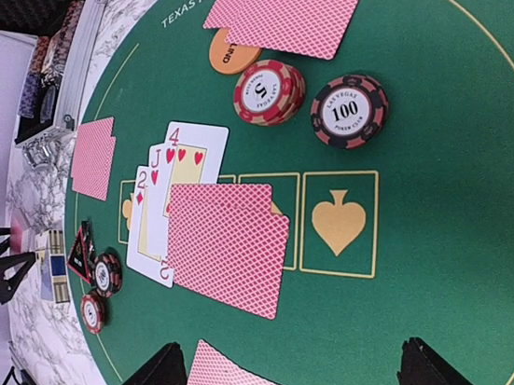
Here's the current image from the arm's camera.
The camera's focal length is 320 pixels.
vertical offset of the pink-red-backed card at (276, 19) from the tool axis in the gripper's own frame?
Up 11.2 cm.

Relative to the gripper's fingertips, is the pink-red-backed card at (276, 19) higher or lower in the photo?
Higher.

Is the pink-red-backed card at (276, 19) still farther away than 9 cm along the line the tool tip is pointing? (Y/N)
Y.

